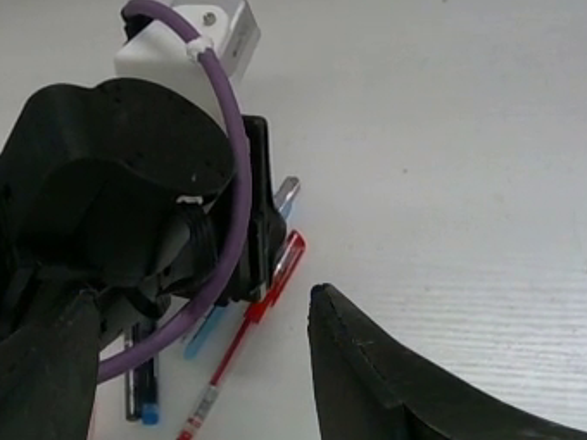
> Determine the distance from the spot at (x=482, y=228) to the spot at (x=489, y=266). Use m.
0.025 m
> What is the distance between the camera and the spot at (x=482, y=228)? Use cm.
42.6 cm
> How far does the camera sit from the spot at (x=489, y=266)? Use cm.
41.4 cm
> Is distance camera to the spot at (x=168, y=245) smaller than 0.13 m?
no
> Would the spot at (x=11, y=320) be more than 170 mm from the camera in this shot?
yes
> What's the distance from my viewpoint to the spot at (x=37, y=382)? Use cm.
9.5 cm
